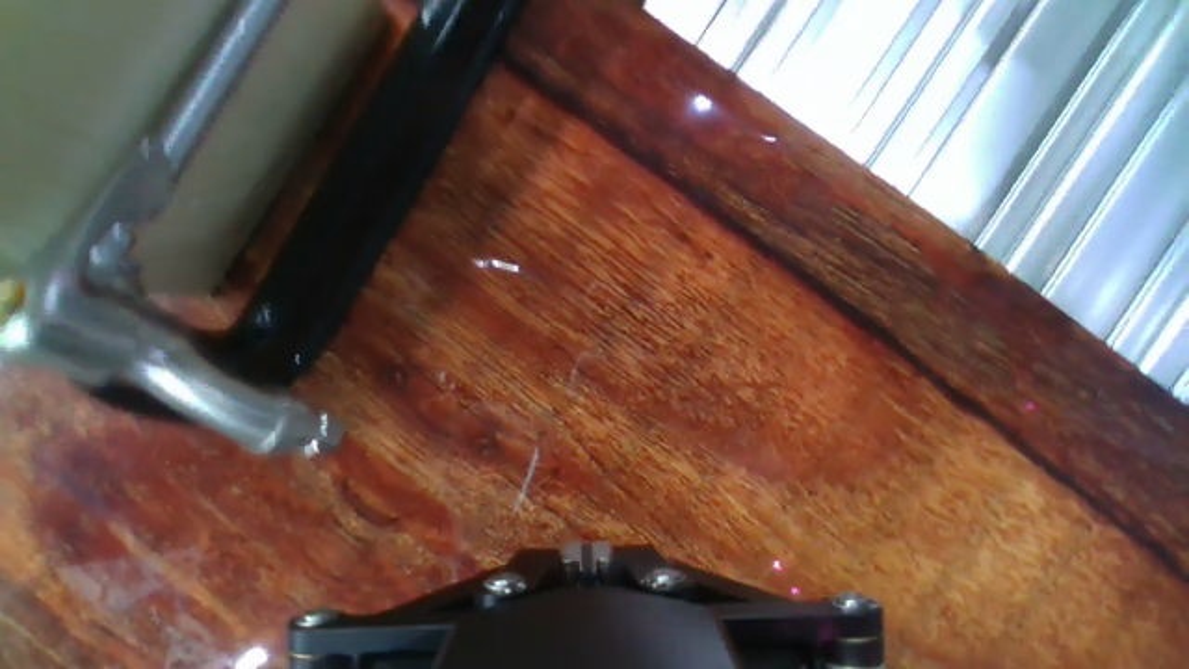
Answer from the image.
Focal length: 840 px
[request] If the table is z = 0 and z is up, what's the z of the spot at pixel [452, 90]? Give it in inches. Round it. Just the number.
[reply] 1
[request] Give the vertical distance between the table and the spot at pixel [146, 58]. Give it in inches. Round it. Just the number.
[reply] 6
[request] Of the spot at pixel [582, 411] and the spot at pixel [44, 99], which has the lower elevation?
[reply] spot at pixel [582, 411]
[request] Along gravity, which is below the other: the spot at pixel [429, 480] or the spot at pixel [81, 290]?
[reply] spot at pixel [429, 480]
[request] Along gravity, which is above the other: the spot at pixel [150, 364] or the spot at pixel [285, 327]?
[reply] spot at pixel [150, 364]
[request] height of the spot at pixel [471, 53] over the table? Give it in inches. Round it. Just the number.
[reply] 1
